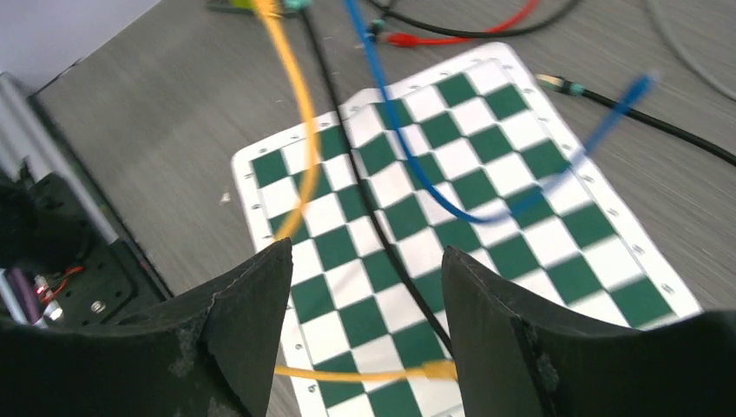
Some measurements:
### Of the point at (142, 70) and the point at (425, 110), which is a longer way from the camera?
the point at (142, 70)

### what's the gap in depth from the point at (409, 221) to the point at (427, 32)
approx. 7.8 cm

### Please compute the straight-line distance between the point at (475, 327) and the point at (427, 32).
approx. 41.5 cm

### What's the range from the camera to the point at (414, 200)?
approx. 36.8 cm

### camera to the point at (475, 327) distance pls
approx. 10.2 cm

